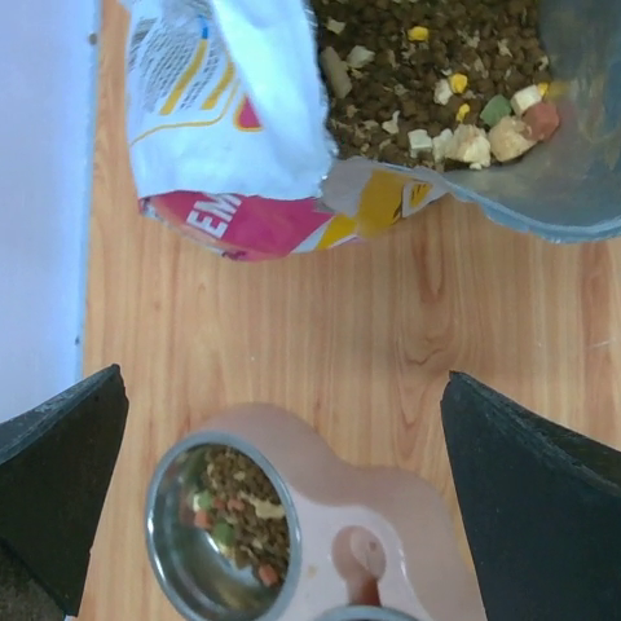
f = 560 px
lateral correction for the bag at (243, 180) = left
L/R offset from the gripper to the steel bowl at (216, 591) (cm; use signs: + is right) = -5.1
fingertip approach offset of the bag (cm) = 7.5
